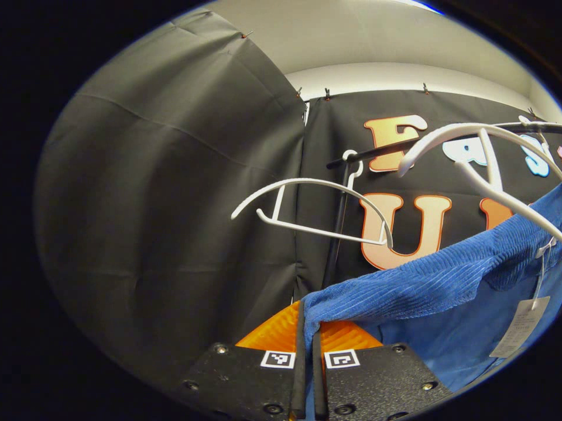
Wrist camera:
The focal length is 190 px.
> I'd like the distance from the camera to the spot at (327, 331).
roughly 88 mm
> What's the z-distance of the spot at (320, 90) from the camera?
roughly 914 mm
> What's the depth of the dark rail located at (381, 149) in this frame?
roughly 279 mm
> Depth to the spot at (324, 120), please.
roughly 835 mm
